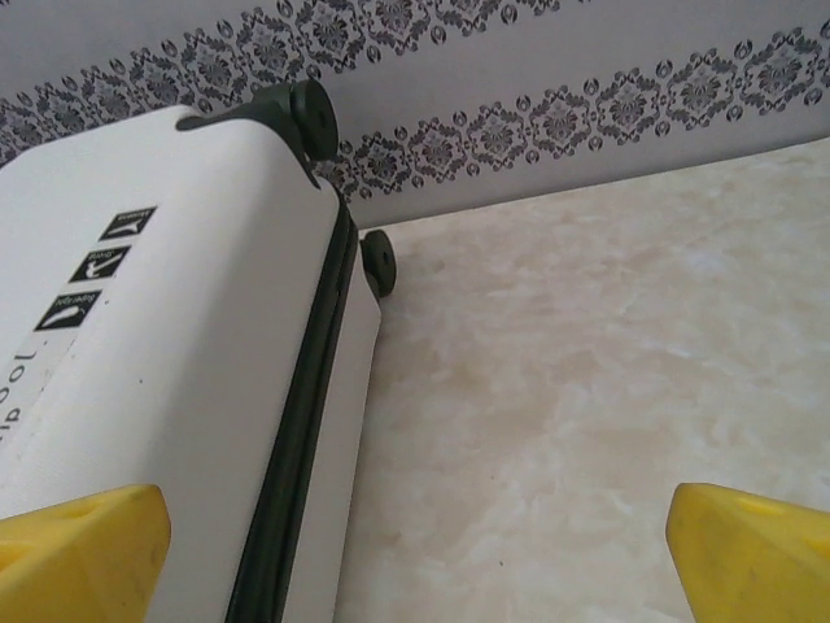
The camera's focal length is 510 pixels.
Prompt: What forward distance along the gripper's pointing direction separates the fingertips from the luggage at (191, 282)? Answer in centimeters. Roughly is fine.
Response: Roughly 14 centimeters.

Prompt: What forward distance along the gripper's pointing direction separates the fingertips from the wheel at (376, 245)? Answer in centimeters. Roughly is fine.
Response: Roughly 38 centimeters.

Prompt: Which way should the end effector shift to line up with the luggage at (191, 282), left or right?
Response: Left.

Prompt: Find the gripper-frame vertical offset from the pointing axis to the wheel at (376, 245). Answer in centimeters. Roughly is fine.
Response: Down by 7 centimeters.

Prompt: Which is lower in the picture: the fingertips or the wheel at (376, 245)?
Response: The fingertips.

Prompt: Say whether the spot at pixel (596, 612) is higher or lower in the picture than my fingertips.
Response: Lower.

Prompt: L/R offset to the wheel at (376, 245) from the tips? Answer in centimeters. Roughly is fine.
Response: Left by 3 centimeters.

